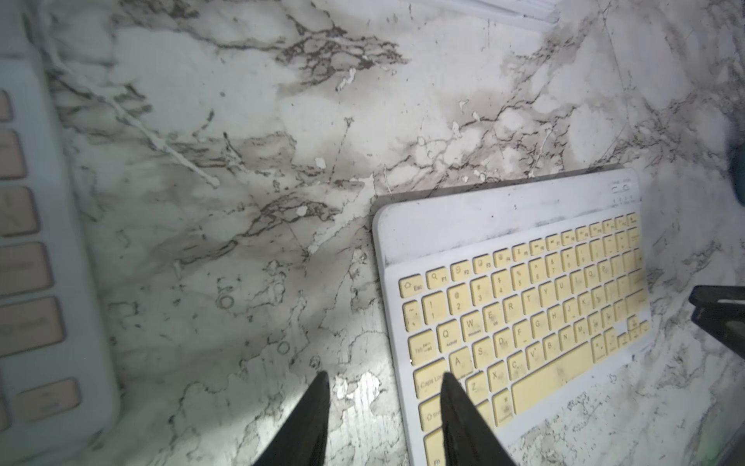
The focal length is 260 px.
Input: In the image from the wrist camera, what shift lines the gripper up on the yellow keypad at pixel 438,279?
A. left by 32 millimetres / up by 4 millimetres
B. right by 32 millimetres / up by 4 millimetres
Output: B. right by 32 millimetres / up by 4 millimetres
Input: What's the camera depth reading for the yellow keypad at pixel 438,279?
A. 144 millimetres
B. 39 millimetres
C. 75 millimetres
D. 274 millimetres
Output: A. 144 millimetres
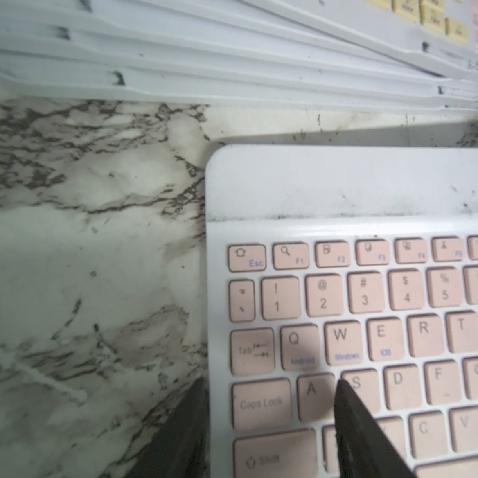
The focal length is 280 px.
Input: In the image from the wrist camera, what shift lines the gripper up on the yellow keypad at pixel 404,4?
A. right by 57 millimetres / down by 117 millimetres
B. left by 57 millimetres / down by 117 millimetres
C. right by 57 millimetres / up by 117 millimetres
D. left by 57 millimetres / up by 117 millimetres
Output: C. right by 57 millimetres / up by 117 millimetres
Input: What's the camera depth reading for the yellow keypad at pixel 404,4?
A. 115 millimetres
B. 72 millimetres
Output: A. 115 millimetres
